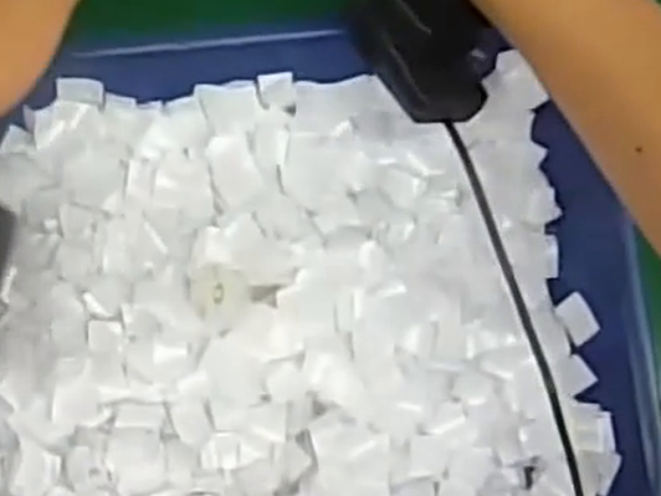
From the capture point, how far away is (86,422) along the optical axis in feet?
1.334

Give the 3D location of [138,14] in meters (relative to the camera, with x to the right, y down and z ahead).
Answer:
(-0.088, -0.106, 0.447)

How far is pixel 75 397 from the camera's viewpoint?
0.408 m

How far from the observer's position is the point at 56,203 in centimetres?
42.2

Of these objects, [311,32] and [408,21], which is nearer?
[408,21]

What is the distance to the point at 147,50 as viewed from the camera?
0.440 metres

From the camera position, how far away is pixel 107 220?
1.395 feet

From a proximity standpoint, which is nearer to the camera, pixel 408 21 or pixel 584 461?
pixel 408 21

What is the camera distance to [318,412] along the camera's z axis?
16.46 inches

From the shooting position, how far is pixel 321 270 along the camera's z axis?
1.420 feet

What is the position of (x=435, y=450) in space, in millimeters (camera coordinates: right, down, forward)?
(46, 88, 422)

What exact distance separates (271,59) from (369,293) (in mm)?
116

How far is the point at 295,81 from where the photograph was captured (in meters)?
0.453

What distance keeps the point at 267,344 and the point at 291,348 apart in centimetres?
1.0

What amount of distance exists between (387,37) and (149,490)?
0.694 ft

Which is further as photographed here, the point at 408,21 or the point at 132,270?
the point at 132,270

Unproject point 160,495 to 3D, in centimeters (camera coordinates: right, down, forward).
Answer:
(-7.3, 10.6, 40.7)

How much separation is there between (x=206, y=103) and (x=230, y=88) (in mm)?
13

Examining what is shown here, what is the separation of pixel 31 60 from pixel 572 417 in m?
0.283

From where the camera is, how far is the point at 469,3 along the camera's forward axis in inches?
14.85

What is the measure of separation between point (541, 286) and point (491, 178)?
5.5 cm
